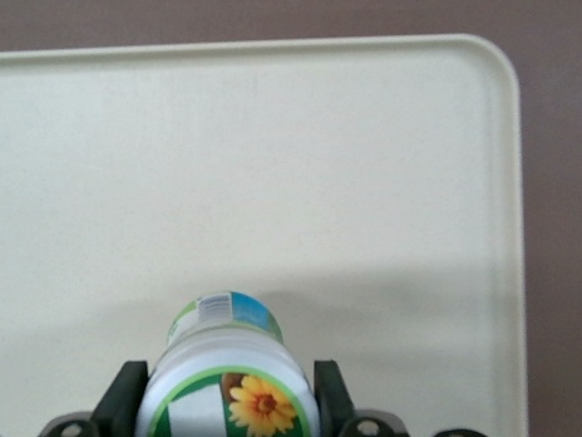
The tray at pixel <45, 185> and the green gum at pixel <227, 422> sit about 19.5 cm from each other.
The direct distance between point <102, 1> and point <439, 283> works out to 25.4 cm.
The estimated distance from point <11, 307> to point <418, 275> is 23.6 cm.
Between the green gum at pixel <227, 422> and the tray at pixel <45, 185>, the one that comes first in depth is the green gum.
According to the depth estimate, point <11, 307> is 26.7 cm from the camera.
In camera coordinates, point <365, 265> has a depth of 28.7 cm.
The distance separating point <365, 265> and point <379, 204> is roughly 3.7 cm.
